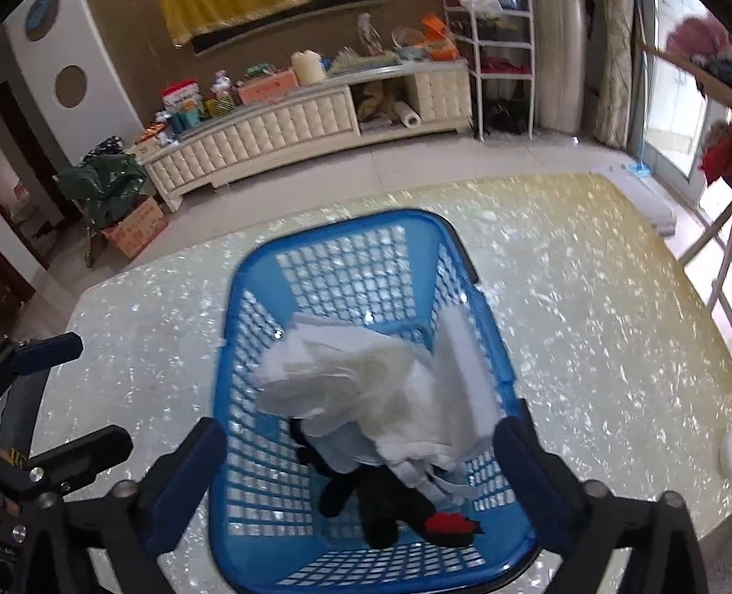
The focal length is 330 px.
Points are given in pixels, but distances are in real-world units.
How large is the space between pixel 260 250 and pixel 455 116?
1558 mm

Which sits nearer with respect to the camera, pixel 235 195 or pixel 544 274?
pixel 544 274

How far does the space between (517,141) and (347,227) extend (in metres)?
1.58

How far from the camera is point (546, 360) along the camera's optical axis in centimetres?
27.8

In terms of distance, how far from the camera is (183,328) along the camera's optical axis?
40.6 centimetres

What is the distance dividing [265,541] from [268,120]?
1.59 m

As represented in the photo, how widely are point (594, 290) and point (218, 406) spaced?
39.1 cm

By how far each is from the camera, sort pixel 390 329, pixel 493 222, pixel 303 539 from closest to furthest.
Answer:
pixel 303 539 < pixel 390 329 < pixel 493 222

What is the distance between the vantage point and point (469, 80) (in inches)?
49.99

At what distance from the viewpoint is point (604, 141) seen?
130.5 cm

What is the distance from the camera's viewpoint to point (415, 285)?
0.31 metres

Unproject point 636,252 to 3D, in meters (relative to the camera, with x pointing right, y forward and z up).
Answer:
(0.378, 0.339, 0.074)

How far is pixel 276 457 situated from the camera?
0.665ft

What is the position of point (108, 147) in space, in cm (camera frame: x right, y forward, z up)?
(-148.1, 131.7, 92.4)

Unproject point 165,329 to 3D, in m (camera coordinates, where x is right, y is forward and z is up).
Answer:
(-0.292, 0.413, -0.042)

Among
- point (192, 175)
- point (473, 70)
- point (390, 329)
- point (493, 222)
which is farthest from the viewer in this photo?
point (192, 175)

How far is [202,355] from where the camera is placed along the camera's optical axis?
0.37 meters

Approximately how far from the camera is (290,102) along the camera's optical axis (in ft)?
4.20

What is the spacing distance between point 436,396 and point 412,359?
0.03m

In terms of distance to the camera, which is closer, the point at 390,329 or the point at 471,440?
the point at 471,440

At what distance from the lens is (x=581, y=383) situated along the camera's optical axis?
25.4 centimetres

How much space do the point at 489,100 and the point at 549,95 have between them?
0.33 meters

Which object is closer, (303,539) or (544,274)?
(303,539)
